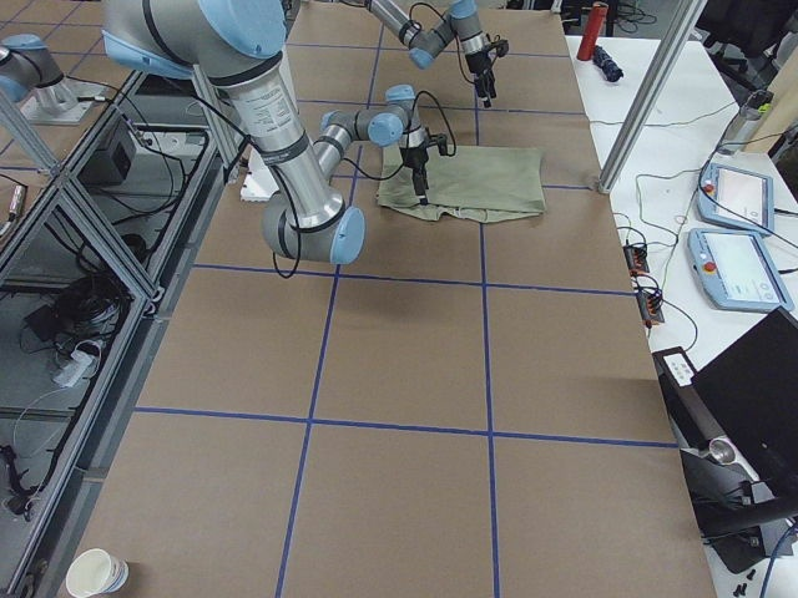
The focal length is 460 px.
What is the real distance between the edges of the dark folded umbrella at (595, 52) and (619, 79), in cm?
17.6
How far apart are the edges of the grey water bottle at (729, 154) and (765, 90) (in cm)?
21.9
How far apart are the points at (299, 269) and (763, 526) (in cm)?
120.6
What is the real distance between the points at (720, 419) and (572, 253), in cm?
54.0
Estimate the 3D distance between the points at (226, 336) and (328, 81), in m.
1.144
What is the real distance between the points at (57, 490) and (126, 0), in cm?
175.0
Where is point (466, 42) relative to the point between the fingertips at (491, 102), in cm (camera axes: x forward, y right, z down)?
-12.4, -10.3, -13.5
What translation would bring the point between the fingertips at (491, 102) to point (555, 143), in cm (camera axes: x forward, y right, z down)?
3.1, 22.5, 12.9
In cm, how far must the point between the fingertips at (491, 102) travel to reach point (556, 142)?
26.4
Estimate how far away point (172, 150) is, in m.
2.656
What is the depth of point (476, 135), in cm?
161.8
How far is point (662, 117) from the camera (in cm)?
185.7
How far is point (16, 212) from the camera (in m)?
1.416
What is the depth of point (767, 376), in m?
0.819
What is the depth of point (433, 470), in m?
0.961
